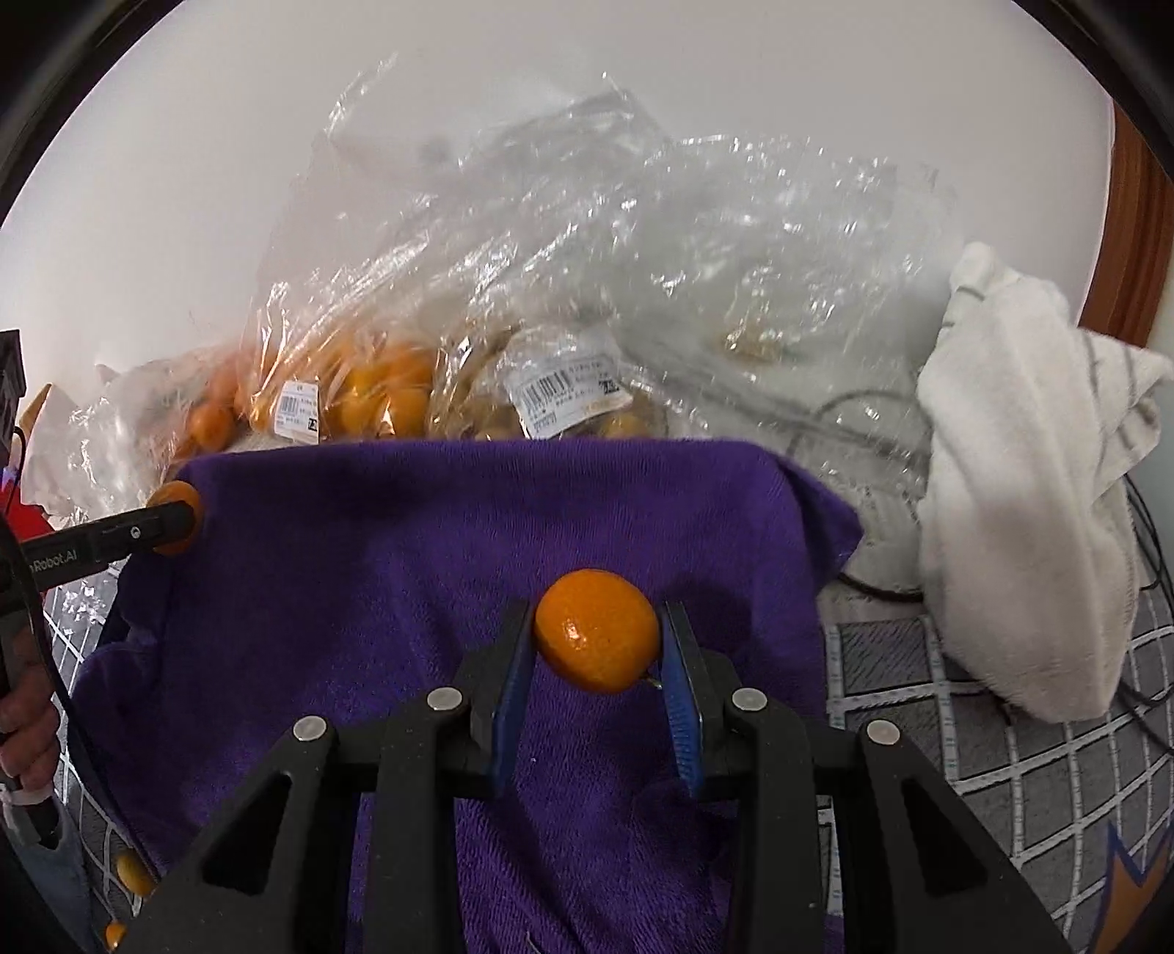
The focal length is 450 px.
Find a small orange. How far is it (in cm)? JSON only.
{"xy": [596, 630], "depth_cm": 10.2}
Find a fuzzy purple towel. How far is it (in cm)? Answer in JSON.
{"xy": [340, 577], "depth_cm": 17.7}
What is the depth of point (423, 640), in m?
0.154
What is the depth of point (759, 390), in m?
0.212
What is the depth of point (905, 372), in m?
0.204
